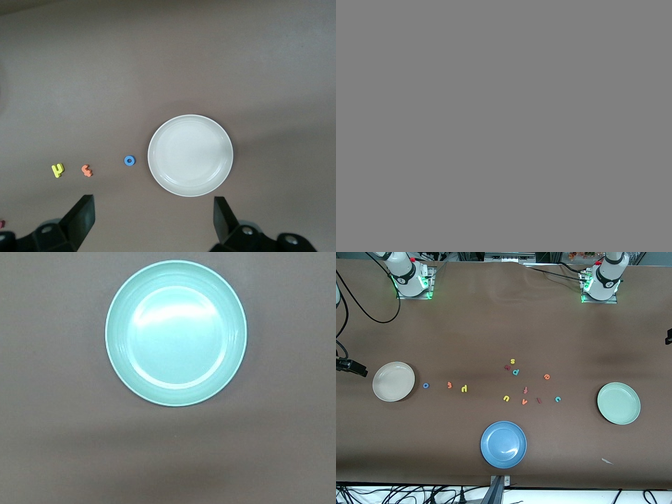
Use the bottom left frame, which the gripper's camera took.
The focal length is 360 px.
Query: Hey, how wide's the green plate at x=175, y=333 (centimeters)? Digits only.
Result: 19.7
